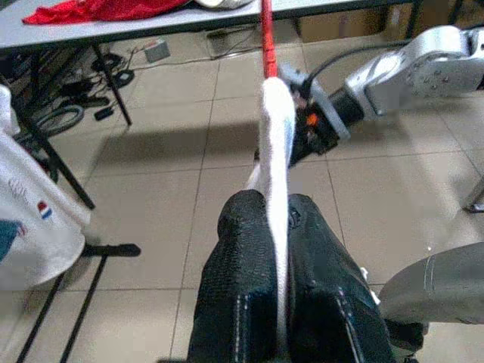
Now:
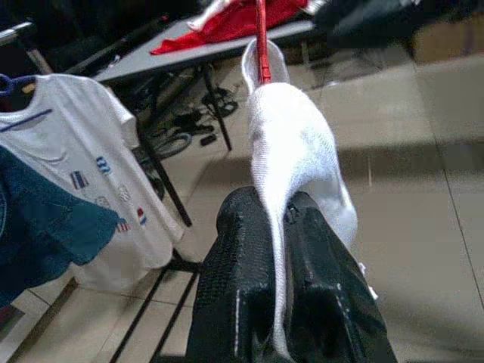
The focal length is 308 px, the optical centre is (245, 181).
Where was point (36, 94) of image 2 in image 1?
out of view
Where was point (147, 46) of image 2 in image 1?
[17, 8]
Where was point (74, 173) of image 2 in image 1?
out of view
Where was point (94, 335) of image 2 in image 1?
out of view
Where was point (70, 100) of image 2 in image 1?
out of view
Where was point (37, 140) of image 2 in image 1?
out of view
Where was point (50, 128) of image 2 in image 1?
out of view
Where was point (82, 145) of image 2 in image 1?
out of view
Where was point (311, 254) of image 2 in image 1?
on the gripper
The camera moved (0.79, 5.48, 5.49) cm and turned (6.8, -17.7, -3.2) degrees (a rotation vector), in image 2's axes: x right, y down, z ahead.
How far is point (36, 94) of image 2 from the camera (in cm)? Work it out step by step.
Same point in image 1: out of view, so can't triangulate
Depth ≈ 66.1 cm
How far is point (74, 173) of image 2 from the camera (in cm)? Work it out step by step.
Same point in image 1: out of view, so can't triangulate
Depth ≈ 75.2 cm
